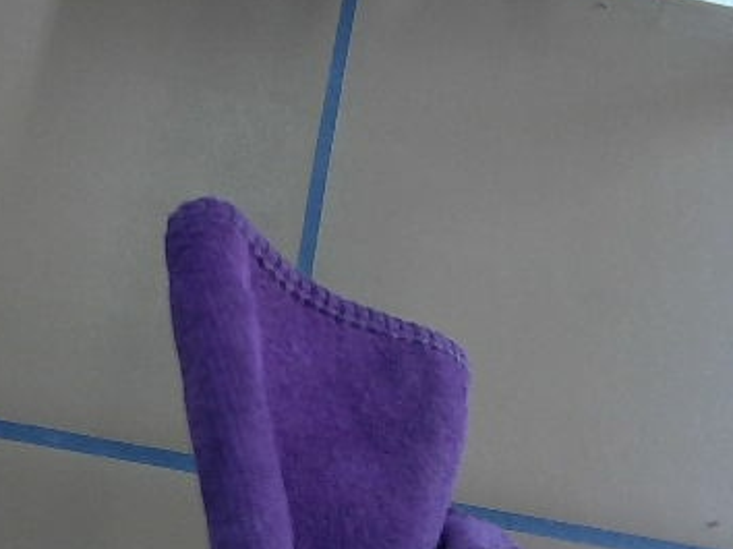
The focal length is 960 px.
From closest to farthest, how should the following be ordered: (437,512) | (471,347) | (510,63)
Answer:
(437,512) < (471,347) < (510,63)

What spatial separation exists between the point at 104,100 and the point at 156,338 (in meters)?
0.16

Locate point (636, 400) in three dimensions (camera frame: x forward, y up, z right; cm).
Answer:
(58.9, -7.6, 16.0)

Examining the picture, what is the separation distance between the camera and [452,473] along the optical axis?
0.567ft

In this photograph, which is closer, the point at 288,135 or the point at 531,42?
the point at 288,135

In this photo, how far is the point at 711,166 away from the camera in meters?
0.67

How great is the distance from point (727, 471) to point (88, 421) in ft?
1.22

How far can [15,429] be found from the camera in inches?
19.63

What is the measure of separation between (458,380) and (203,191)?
0.42 metres

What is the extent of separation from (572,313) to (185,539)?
0.27 metres

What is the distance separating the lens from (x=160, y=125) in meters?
0.59

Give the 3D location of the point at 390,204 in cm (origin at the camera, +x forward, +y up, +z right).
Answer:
(60.4, 4.4, 1.4)

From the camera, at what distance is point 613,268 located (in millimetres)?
621

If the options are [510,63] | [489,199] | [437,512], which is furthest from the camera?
[510,63]

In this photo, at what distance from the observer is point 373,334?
177 mm

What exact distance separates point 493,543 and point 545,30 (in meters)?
0.56

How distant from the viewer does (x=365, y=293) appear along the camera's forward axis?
57.7 centimetres

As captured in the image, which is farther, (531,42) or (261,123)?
(531,42)

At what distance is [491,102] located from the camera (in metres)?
0.65

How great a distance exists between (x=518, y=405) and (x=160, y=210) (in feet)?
0.79

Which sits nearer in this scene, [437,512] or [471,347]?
[437,512]

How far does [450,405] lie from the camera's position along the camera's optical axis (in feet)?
0.58

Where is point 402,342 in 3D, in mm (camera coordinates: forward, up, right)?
(179, -13, 7)
